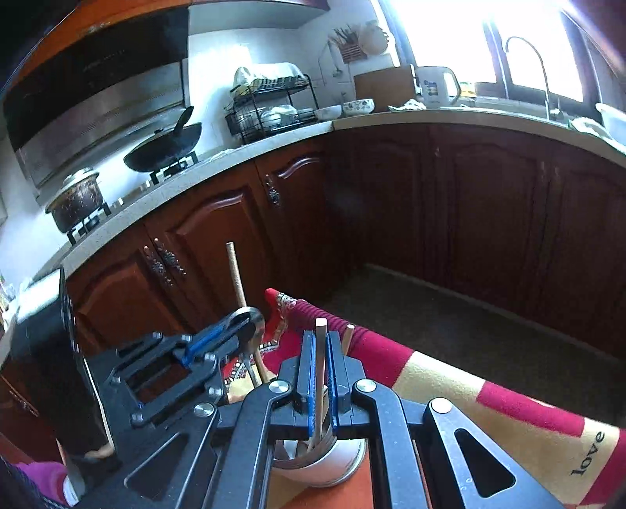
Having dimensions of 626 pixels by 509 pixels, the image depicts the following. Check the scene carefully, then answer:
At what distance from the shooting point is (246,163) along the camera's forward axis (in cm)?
68.1

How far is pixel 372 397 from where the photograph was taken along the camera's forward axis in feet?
0.24

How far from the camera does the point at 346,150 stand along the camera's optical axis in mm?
889

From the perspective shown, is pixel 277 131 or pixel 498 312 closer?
pixel 498 312

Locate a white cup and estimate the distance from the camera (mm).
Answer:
(333, 458), 154 mm

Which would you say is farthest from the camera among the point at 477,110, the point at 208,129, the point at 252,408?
the point at 208,129

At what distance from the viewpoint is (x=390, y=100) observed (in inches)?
40.12

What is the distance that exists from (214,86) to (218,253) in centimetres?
97.9

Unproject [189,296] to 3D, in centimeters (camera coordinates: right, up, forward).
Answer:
(-39.2, -5.7, 67.9)

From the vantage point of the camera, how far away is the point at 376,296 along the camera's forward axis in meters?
1.10

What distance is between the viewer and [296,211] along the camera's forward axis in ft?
2.90

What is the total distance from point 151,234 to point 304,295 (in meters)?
0.68

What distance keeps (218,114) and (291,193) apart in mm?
708

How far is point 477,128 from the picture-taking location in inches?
19.18

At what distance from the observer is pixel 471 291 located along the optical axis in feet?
2.77

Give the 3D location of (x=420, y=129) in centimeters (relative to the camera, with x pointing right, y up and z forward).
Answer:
(34.5, 48.7, 62.6)

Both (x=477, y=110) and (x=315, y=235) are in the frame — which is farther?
(x=315, y=235)

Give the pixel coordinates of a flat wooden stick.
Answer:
(321, 352)

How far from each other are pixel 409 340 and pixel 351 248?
21.14 inches
